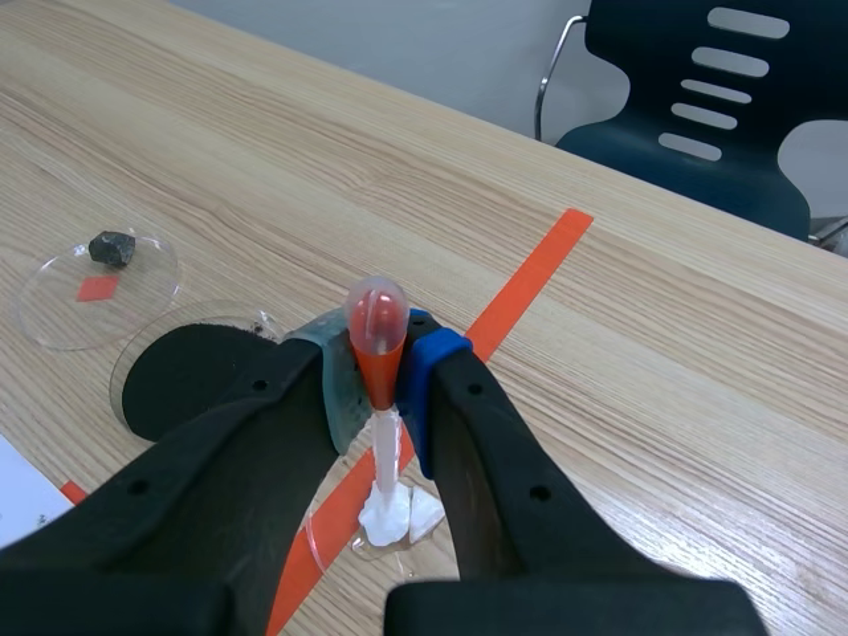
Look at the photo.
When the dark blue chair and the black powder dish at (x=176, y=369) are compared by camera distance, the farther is the dark blue chair.
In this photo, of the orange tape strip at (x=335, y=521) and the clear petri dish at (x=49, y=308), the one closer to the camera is the orange tape strip.
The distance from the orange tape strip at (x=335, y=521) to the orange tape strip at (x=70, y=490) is 12.3 centimetres.
